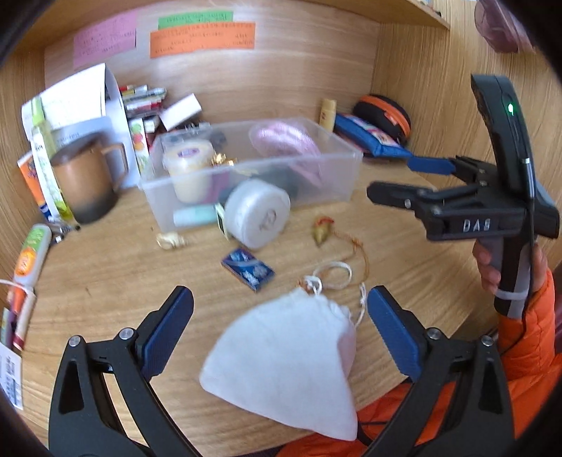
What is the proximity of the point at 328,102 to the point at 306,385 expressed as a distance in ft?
1.64

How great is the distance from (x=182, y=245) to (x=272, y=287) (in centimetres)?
11.0

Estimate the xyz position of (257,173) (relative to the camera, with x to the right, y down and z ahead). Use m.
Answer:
(-0.023, -0.056, 0.216)

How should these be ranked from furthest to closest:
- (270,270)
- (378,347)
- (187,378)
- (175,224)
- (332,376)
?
(175,224) > (270,270) > (378,347) > (187,378) > (332,376)

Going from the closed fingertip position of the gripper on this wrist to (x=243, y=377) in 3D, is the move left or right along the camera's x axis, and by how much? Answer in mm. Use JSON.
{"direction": "left", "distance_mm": 22}

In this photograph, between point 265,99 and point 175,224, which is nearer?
point 175,224

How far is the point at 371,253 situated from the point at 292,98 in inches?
15.31

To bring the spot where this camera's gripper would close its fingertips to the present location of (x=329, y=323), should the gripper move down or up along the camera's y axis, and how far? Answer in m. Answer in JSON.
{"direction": "down", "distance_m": 0.020}

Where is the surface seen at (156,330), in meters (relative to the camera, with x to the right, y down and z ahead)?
(-0.049, 0.041, 0.068)

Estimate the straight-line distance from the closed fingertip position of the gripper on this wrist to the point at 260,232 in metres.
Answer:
0.08

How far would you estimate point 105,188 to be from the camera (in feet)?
0.77

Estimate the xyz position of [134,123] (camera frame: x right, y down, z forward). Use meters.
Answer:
(-0.226, -0.161, 0.250)

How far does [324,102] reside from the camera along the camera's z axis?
0.43m

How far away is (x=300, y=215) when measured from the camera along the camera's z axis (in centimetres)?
26.9

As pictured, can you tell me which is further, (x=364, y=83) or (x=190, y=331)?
(x=364, y=83)

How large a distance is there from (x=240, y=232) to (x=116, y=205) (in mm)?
233

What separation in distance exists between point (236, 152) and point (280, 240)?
0.664 ft

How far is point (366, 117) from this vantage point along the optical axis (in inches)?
16.69

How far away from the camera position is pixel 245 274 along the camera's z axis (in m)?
0.19

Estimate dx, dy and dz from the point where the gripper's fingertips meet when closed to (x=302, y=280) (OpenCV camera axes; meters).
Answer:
(0.021, 0.014, 0.065)

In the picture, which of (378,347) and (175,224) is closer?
(378,347)

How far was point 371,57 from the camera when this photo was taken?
39.4 centimetres

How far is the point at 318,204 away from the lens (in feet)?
0.95

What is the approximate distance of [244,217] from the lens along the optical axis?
0.608 feet

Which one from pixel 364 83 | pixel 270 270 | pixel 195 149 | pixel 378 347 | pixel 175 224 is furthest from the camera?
pixel 364 83

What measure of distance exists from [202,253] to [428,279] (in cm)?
25.4

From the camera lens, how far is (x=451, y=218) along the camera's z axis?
100 millimetres
